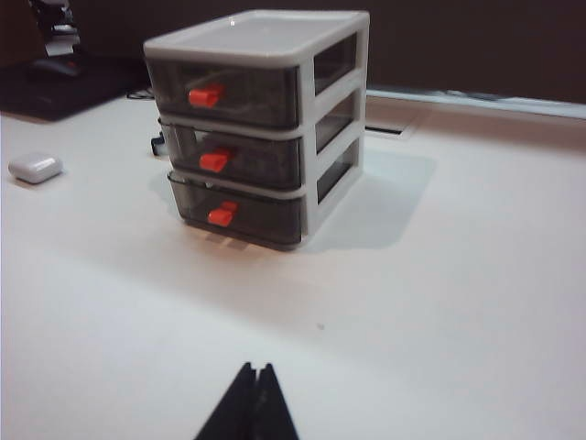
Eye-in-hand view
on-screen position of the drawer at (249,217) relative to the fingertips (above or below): Above
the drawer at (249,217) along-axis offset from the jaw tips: 23.3 cm
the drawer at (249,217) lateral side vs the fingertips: Left
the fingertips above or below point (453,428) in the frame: Above
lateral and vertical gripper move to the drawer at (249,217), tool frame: 3.7 cm to the left and 9.9 cm down
